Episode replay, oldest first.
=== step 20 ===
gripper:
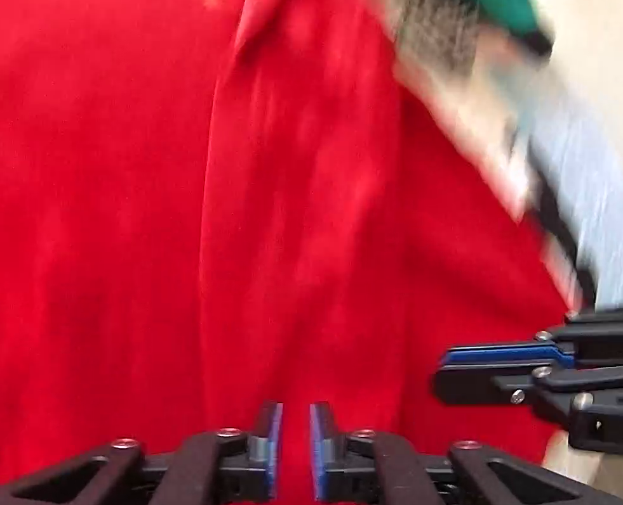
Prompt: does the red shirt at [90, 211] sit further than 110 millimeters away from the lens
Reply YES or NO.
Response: YES

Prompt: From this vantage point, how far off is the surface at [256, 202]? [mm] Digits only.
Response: 247

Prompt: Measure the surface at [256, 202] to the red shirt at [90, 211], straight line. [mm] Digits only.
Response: 87

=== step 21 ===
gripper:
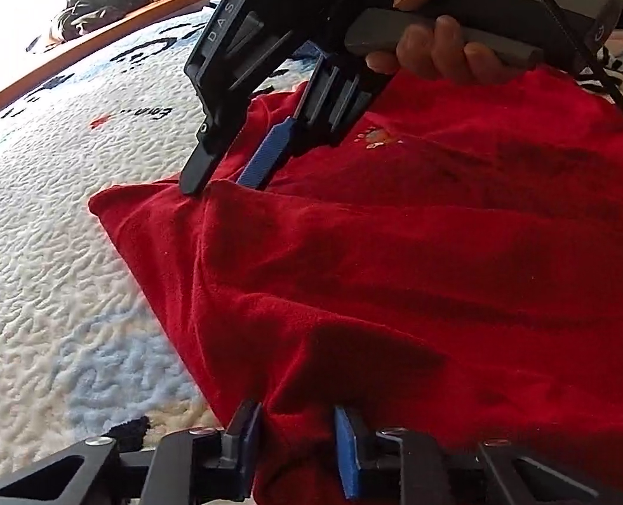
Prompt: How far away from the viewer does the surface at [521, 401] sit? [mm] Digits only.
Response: 135

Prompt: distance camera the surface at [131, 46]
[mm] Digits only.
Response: 893

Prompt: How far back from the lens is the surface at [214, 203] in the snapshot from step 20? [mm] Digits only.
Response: 236

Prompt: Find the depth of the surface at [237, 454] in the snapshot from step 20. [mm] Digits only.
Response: 98

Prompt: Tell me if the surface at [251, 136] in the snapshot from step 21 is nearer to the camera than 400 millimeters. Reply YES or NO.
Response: YES

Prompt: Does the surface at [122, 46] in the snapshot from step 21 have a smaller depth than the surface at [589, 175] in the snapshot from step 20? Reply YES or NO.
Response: NO

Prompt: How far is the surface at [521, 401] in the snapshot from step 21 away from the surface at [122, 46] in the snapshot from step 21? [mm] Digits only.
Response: 1055

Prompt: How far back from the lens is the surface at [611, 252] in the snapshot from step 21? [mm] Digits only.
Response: 172

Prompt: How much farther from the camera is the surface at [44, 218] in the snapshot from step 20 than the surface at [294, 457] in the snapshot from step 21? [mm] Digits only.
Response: 58

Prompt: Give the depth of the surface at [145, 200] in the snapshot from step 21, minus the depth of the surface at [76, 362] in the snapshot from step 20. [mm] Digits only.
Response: 109

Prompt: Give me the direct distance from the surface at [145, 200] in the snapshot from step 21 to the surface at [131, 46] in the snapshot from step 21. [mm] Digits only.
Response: 788

